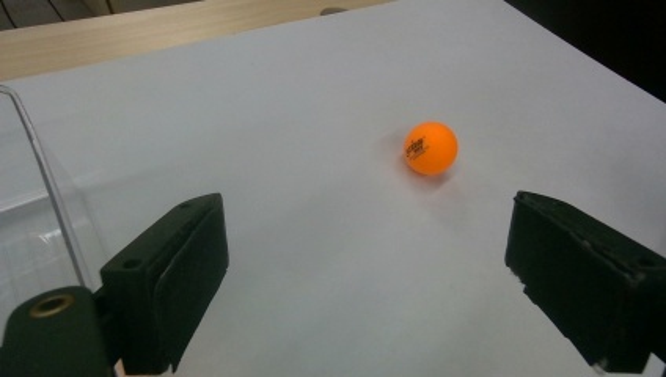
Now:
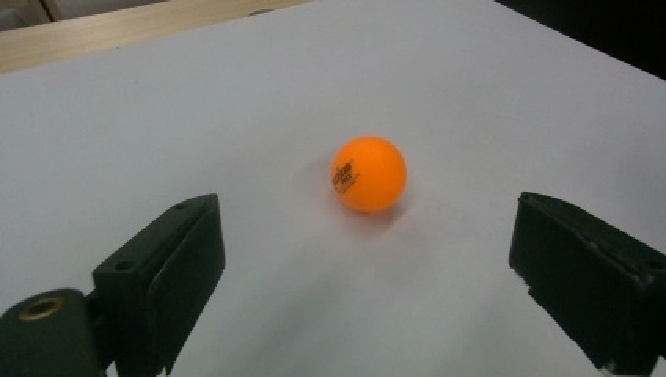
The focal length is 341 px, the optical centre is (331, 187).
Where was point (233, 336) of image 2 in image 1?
[339, 241]
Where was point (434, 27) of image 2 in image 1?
[479, 37]
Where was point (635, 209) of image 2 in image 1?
[619, 199]
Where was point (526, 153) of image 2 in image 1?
[543, 148]
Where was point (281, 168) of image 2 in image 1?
[364, 138]
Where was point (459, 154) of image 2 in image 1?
[492, 143]
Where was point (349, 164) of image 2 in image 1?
[421, 139]
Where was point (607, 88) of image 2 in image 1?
[617, 104]
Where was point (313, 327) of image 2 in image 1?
[389, 242]
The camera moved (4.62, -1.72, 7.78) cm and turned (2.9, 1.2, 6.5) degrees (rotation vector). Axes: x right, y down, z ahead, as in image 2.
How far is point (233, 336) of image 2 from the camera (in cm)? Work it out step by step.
In image 1: (339, 241)
Lens distortion: small
Without the rotation = (339, 241) rotated by (-2.9, -1.2, -6.5) degrees = (339, 258)
Shift in x = 339 - 233 = 106 px
Pixels from centre = 339 - 331 = 8 px
Depth = (focal length * move right - pixels from centre * move ahead) / shift = (341 * 4.62 - 8 * 7.78) / 106 = (1575.42 - 62.24) / 106 = 1513.18 / 106 = 14.3 cm
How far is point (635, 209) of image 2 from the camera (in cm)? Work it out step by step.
In image 1: (619, 199)
Lens distortion: small
Without the rotation = (619, 199) rotated by (-2.9, -1.2, -6.5) degrees = (608, 184)
Shift in x = 608 - 635 = -27 px
Pixels from centre = 608 - 331 = 277 px
Depth = (focal length * move right - pixels from centre * move ahead) / shift = (341 * 4.62 - 277 * 7.78) / (-27) = (1575.42 - 2155.06) / (-27) = -579.64 / (-27) = 21.5 cm
